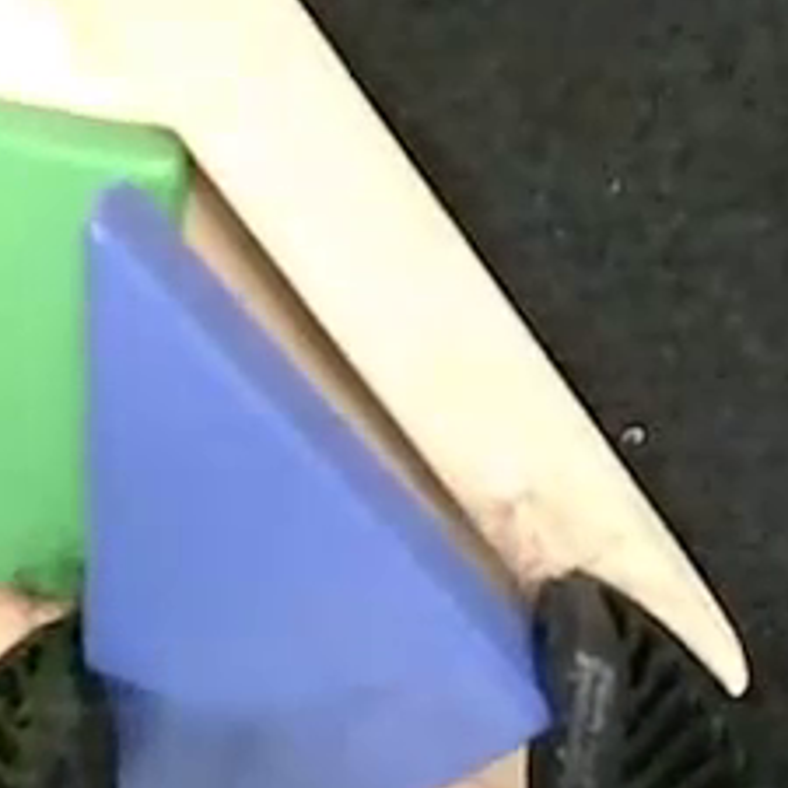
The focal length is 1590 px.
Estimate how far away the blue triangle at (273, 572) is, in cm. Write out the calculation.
Physical span ~ 3.1 cm
Endpoints: (84, 576), (491, 568)
Span in the image = sqrt((491 - 84)**2 + (576 - 568)**2) = 407 px
Distance = focal length * physical span / span in the image = 1590 * 3.1 / 407 = 12.1 cm
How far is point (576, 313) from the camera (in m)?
0.127
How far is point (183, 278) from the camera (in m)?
0.117
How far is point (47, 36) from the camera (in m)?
0.117
